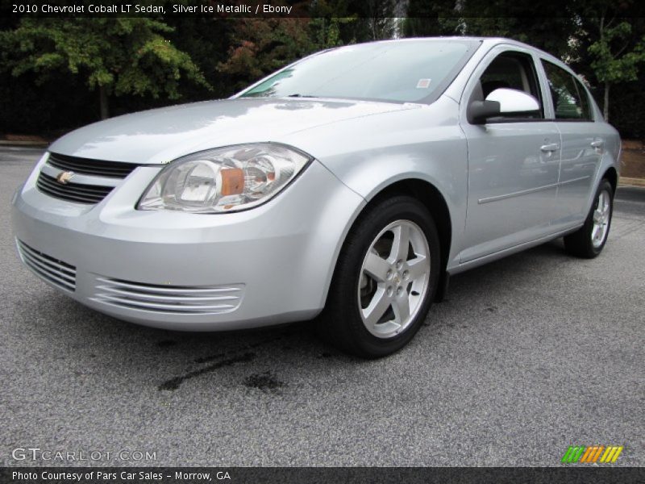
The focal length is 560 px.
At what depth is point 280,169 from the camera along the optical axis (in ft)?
6.81

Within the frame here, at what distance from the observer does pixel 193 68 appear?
59.7ft

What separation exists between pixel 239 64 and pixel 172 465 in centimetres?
1969

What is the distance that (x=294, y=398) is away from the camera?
7.14ft

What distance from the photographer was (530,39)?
13961 millimetres

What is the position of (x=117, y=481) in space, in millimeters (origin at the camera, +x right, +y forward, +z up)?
(-617, 1669, -721)

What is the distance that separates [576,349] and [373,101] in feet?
5.23

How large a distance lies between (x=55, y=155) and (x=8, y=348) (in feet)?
2.91

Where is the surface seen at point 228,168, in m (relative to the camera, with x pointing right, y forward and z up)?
(-0.35, 2.05, 0.27)

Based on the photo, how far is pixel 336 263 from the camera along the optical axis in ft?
7.39

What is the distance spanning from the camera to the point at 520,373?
245 centimetres

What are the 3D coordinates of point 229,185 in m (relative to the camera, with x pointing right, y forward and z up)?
(-0.34, 2.02, 0.20)

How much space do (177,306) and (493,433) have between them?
1.22 meters

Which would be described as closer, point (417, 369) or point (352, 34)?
point (417, 369)

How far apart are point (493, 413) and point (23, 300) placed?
8.20 feet

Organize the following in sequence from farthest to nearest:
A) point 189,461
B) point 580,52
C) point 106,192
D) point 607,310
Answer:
point 580,52
point 607,310
point 106,192
point 189,461

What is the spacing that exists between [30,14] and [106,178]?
56.4 ft

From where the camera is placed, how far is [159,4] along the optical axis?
17203mm

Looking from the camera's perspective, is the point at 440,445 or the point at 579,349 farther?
the point at 579,349

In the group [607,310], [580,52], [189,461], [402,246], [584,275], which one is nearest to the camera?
[189,461]

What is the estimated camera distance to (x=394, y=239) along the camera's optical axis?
8.34ft

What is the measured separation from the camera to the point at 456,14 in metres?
16.8
